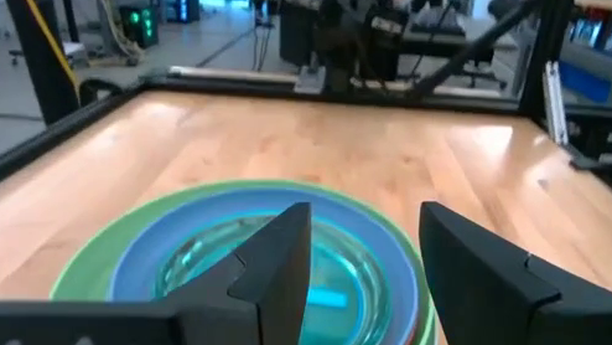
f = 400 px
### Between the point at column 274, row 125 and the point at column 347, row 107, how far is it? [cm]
Approximately 16.2 cm.

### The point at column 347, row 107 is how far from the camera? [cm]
Approximately 72.7 cm.

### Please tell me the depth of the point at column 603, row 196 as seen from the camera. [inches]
Approximately 18.3 in.

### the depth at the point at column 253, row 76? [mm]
Approximately 817 mm.

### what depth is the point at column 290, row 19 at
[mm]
Approximately 565 mm.

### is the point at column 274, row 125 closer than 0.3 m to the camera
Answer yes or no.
No.

